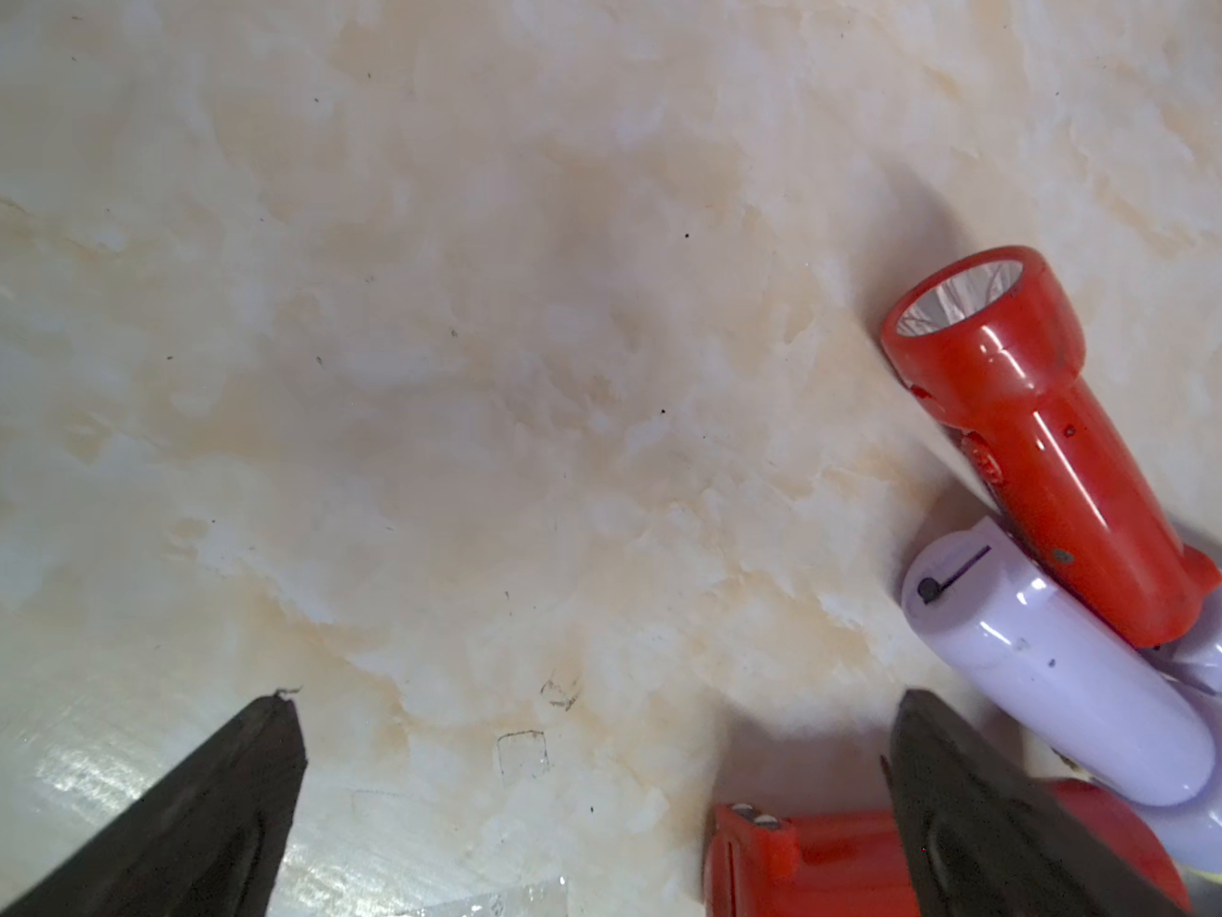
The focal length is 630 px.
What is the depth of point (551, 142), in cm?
17.2
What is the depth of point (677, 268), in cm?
18.0
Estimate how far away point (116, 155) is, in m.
0.140
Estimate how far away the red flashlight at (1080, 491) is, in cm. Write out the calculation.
Physical size: about 12.3 cm
Endpoints: (942, 270), (1172, 638)
Size in pixels = sqrt((1172 - 942)^2 + (638 - 270)^2) = 434 px
Depth = focal length * physical size / size in pixels = 630 * 12.3 / 434 = 17.9 cm
